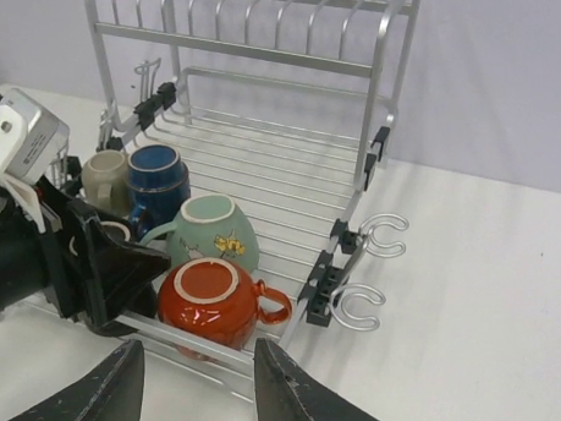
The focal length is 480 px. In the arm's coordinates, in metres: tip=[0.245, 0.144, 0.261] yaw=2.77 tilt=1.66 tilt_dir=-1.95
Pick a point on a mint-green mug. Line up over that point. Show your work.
Mint-green mug: at (212, 227)
Where the gripper would land: below the picture
Offset right in the picture ≈ -0.001 m
Offset up in the picture ≈ 0.241 m
Picture right, in the arm's axes = (cos(yaw), sin(yaw)) = (cos(2.77), sin(2.77)) = (-0.932, 0.363)
Picture up, in the arm's axes = (-sin(yaw), cos(yaw)) = (-0.363, -0.932)
Move = offset right * picture right + offset up * picture up = -0.001 * (-0.932, 0.363) + 0.241 * (-0.363, -0.932) = (-0.087, -0.225) m
New position = tip + move = (0.245, 0.144) + (-0.087, -0.225) = (0.158, -0.081) m
Distance to move = sqrt((-0.087)^2 + (-0.225)^2) = 0.241 m
Lined up to begin with (within 0.02 m)? 0.241 >= 0.02, so no
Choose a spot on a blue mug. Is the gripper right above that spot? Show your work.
Blue mug: at (159, 186)
Where the gripper would land: below the picture
Offset right in the picture ≈ -0.050 m
Offset up in the picture ≈ 0.293 m
Picture right, in the arm's axes = (cos(yaw), sin(yaw)) = (cos(2.77), sin(2.77)) = (-0.932, 0.363)
Picture up, in the arm's axes = (-sin(yaw), cos(yaw)) = (-0.363, -0.932)
Move = offset right * picture right + offset up * picture up = -0.050 * (-0.932, 0.363) + 0.293 * (-0.363, -0.932) = (-0.060, -0.291) m
New position = tip + move = (0.245, 0.144) + (-0.060, -0.291) = (0.185, -0.147) m
Distance to move = sqrt((-0.060)^2 + (-0.291)^2) = 0.297 m
Lined up (within 0.02 m)? 0.297 >= 0.02, so no
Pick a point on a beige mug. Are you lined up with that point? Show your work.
Beige mug: at (105, 171)
Where the gripper would land: below the picture
Offset right in the picture ≈ -0.111 m
Offset up in the picture ≈ 0.342 m
Picture right, in the arm's axes = (cos(yaw), sin(yaw)) = (cos(2.77), sin(2.77)) = (-0.932, 0.363)
Picture up, in the arm's axes = (-sin(yaw), cos(yaw)) = (-0.363, -0.932)
Move = offset right * picture right + offset up * picture up = -0.111 * (-0.932, 0.363) + 0.342 * (-0.363, -0.932) = (-0.021, -0.359) m
New position = tip + move = (0.245, 0.144) + (-0.021, -0.359) = (0.224, -0.215) m
Distance to move = sqrt((-0.021)^2 + (-0.359)^2) = 0.360 m
Lined up (within 0.02 m)? 0.360 >= 0.02, so no
